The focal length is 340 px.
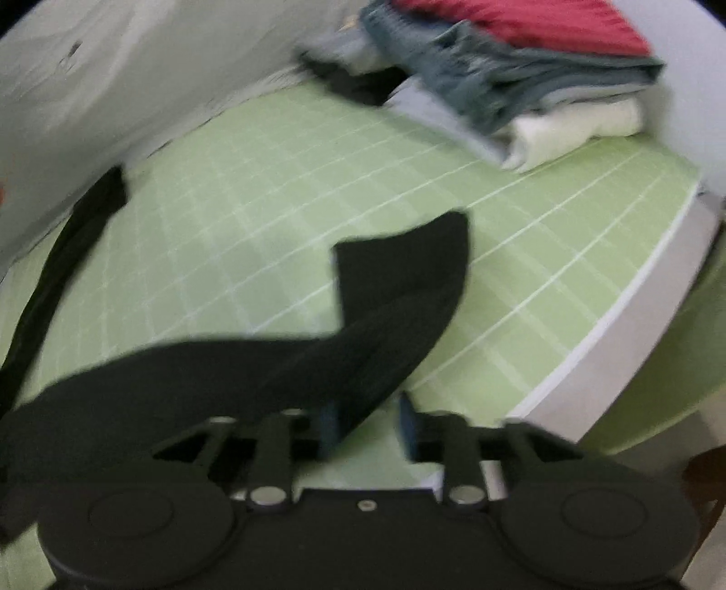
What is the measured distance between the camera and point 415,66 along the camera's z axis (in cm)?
27.5

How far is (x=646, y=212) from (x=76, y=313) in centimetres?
60.1

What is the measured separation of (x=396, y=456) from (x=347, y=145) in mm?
320

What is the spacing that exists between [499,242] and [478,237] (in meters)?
0.017

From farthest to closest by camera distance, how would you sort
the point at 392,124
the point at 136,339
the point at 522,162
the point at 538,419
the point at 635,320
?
1. the point at 392,124
2. the point at 522,162
3. the point at 136,339
4. the point at 635,320
5. the point at 538,419

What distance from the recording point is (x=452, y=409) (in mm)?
179

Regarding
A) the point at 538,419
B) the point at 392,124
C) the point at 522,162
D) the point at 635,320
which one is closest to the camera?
the point at 538,419

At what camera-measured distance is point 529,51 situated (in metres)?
0.203

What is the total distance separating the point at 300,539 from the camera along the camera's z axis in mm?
45

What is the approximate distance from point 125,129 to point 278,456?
0.624 metres

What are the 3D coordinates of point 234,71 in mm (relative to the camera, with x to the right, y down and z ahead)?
(-239, -435, 456)

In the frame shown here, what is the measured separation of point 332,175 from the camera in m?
0.313

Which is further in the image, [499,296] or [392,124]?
[392,124]

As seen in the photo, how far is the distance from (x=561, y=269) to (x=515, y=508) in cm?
21.9

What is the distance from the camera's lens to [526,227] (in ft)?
0.816

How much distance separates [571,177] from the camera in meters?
0.283

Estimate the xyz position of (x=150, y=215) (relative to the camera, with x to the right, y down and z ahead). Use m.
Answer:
(-0.257, -0.119, 0.329)

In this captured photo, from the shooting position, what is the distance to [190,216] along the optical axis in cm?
31.0

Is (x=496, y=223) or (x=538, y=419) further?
(x=496, y=223)

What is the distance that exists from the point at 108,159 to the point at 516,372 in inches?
26.27

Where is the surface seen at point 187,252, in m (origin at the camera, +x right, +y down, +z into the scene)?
(-0.167, -0.059, 0.278)

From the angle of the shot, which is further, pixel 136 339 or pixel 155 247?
pixel 155 247

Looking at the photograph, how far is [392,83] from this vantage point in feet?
1.258
